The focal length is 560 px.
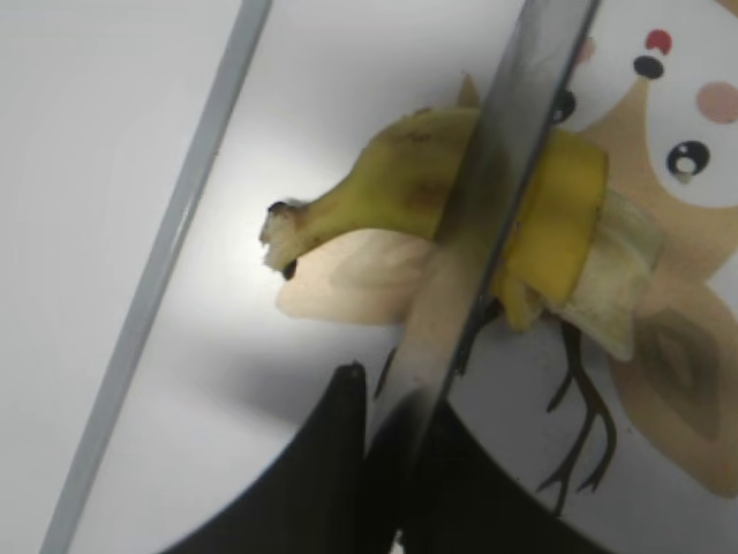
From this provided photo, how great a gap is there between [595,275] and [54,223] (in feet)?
0.51

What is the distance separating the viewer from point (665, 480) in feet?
0.54

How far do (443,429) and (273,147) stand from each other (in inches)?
4.06

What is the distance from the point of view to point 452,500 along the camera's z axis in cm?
7.2

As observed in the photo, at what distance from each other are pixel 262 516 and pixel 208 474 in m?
0.12

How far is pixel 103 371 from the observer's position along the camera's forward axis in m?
0.17

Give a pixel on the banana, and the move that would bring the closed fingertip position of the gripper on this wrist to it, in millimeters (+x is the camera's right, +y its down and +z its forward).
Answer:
(398, 186), offset (4, -50, 16)

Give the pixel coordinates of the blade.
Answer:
[524, 139]

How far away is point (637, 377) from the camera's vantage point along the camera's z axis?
0.16 m

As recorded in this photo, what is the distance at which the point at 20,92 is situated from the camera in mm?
169

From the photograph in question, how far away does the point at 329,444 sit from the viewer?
8.6cm

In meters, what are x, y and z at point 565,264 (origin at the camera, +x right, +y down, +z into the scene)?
(0.047, 0.001, 0.139)

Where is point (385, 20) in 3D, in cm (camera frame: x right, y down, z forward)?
(0.4, -6.7, 15.9)

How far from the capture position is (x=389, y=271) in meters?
0.17

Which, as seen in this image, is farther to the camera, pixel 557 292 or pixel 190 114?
pixel 190 114

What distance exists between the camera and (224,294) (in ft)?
0.56

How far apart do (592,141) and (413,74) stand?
0.175 ft

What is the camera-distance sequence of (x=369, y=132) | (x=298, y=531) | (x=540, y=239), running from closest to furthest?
(x=298, y=531)
(x=540, y=239)
(x=369, y=132)

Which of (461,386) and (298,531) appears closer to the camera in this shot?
(298,531)
